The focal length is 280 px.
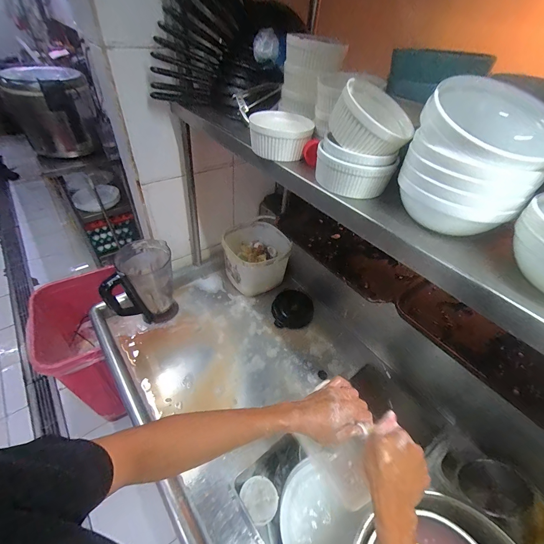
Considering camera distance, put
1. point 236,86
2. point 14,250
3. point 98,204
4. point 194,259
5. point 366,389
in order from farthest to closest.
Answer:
point 14,250, point 98,204, point 194,259, point 366,389, point 236,86

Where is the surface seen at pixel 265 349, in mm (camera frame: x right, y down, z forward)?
(-22, 242, 888)

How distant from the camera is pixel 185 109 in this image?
0.666 m

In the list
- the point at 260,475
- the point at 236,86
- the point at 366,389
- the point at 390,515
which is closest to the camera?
the point at 390,515

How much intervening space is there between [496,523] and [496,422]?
0.284 meters

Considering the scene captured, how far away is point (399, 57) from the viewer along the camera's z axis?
1.430 ft

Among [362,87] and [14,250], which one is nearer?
[362,87]

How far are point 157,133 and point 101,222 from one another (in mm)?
1363

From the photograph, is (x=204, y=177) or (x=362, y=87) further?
(x=204, y=177)

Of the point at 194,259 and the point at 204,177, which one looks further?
the point at 194,259

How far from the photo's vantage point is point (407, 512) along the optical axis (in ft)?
1.155

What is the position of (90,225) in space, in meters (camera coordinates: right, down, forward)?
(-1.201, -0.308, 1.870)

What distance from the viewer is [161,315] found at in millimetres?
903

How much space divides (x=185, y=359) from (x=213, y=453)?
1.503ft

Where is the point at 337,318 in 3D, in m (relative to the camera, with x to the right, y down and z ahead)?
(0.225, 0.159, 0.973)

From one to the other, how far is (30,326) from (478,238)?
1.521 m

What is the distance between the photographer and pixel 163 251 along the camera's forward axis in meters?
0.854

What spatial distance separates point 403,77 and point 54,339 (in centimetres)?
151.0

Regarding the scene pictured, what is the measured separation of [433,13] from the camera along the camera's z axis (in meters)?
0.693

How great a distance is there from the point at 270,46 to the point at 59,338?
4.467ft

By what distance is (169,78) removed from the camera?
61.4cm

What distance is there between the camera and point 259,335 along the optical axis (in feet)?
3.012

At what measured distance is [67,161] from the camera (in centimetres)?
158.6
